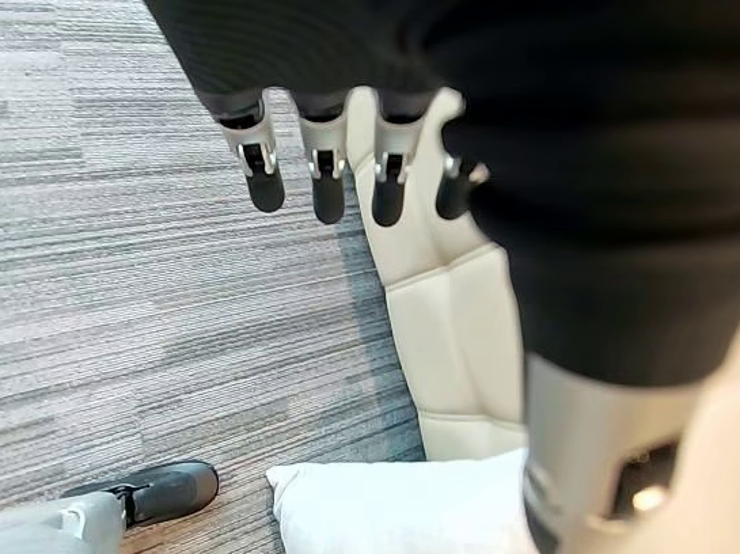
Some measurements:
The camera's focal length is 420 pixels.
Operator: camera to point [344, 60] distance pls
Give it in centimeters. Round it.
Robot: It's roughly 8 centimeters from the lens.
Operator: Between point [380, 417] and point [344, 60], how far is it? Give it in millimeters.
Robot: Just about 634 millimeters.
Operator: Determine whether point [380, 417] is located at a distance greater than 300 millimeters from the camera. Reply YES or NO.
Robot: YES
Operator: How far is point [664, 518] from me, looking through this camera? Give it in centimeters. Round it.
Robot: It's about 34 centimeters away.
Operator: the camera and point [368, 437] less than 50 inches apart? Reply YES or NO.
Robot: YES
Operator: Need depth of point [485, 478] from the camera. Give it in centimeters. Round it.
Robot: Close to 37 centimeters.
